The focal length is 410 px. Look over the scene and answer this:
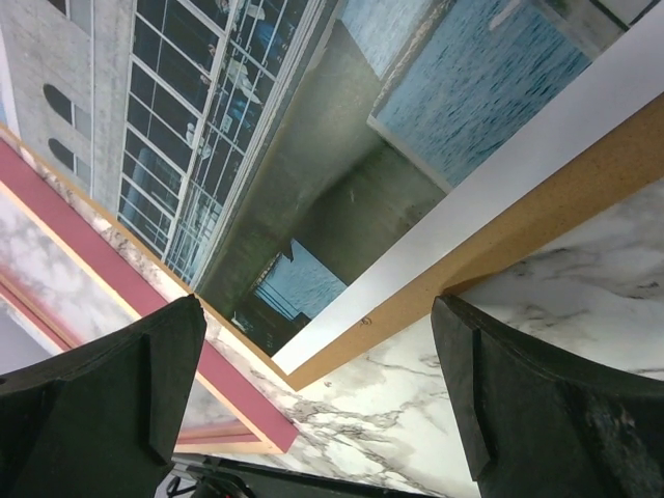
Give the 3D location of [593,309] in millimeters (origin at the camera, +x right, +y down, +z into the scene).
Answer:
(80, 18, 125)

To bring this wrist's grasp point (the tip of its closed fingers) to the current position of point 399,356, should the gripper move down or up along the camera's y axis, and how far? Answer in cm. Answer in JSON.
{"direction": "down", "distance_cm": 2.9}

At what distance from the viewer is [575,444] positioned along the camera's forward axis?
0.206 feet

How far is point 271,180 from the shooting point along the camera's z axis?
157 millimetres

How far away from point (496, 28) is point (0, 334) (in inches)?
36.22

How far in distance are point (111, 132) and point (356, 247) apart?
0.133 metres

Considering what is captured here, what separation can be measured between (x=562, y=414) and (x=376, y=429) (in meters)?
0.197

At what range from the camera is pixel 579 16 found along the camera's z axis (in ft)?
0.273

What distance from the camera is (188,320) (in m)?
0.131

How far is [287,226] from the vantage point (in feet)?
0.549

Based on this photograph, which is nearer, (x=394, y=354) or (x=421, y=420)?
(x=394, y=354)

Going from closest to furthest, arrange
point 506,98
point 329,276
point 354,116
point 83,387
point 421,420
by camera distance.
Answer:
point 83,387
point 506,98
point 354,116
point 329,276
point 421,420

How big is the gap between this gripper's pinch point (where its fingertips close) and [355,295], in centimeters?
2.7

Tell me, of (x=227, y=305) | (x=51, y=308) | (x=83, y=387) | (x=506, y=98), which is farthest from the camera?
(x=51, y=308)

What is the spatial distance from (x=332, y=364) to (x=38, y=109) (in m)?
0.207

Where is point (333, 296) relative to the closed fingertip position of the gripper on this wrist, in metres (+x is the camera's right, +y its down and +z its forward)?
(0.006, 0.000, 0.030)

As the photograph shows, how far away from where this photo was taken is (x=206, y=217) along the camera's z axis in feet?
0.634

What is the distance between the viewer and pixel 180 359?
12.4cm

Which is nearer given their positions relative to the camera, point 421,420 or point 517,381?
point 517,381

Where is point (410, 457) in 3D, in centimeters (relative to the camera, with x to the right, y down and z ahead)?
(4.6, 12.5, 24.6)

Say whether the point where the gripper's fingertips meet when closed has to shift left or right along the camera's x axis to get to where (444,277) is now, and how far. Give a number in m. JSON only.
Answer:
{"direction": "right", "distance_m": 0.044}

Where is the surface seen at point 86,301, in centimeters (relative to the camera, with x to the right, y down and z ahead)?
(-24.5, 5.0, 39.9)

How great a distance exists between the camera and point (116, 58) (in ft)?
0.530

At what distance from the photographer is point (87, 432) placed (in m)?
0.079

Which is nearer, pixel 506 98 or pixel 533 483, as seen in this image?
pixel 533 483

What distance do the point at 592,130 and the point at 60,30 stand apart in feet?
0.660

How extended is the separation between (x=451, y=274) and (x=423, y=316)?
3.2 cm
